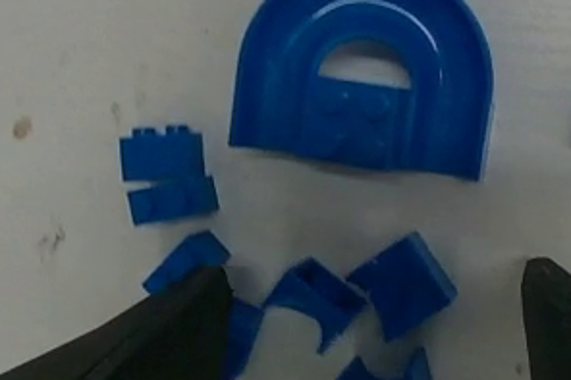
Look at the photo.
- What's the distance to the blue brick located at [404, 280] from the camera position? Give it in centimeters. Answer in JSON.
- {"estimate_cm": 15.3}
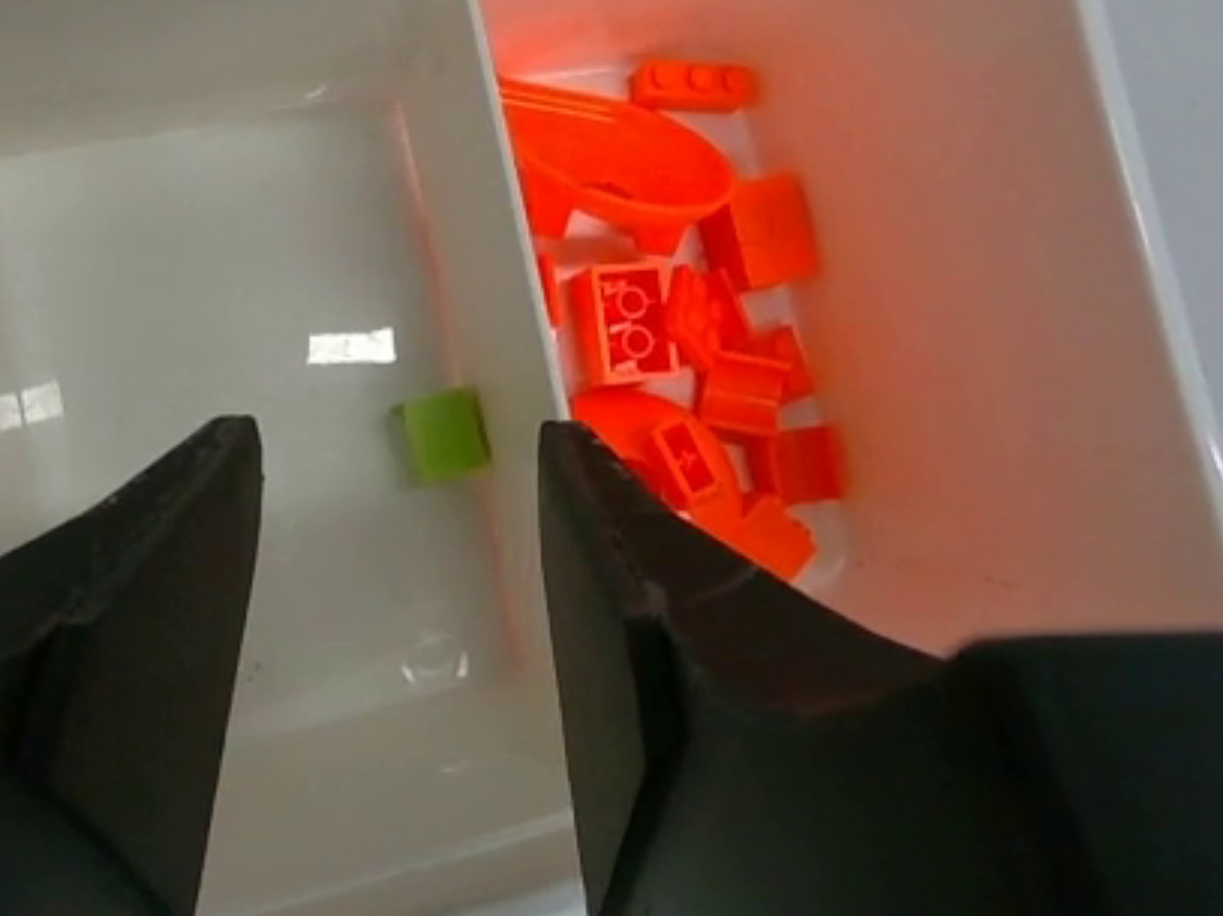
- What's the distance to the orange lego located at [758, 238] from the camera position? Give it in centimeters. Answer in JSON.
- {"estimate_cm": 24.2}
